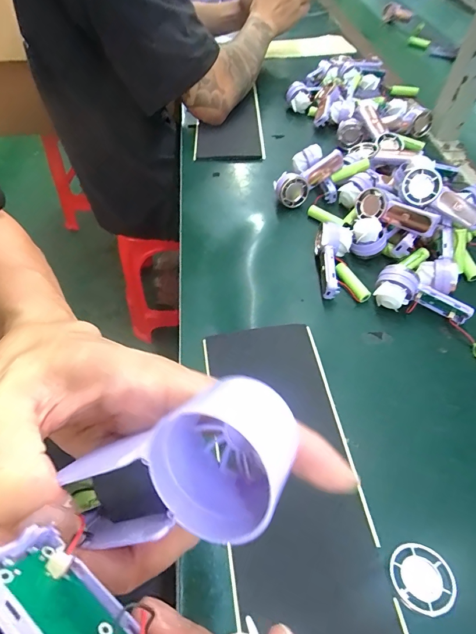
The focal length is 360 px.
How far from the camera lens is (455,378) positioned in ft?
1.10

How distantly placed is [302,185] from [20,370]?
0.43 m

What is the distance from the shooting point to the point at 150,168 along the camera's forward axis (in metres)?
0.77

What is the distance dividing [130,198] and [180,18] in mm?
360

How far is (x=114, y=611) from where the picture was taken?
10.3 cm

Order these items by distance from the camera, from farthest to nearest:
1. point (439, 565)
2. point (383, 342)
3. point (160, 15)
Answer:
point (160, 15)
point (383, 342)
point (439, 565)

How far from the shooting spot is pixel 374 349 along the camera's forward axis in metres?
0.36

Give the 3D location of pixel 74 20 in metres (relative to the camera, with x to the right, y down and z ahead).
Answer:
(-0.253, -0.459, 0.554)

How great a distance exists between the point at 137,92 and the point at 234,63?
16.9 centimetres

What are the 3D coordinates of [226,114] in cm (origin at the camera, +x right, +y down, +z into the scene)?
(-1.9, -34.4, 60.7)

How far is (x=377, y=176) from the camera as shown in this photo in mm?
461

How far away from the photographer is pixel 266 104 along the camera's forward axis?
0.70 meters

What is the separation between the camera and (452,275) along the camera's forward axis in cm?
36.5

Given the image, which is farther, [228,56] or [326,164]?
[228,56]

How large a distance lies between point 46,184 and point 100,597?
1581 mm

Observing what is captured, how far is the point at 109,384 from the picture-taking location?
13.6 centimetres

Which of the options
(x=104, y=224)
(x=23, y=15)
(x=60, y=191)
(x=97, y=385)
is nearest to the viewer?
(x=97, y=385)

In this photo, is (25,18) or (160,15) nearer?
(160,15)

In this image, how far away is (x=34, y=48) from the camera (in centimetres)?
59.9

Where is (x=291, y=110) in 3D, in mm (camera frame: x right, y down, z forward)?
(100, -382, 662)

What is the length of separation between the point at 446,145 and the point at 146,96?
48.0 centimetres

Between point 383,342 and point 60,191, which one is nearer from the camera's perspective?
point 383,342

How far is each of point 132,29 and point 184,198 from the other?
0.25m
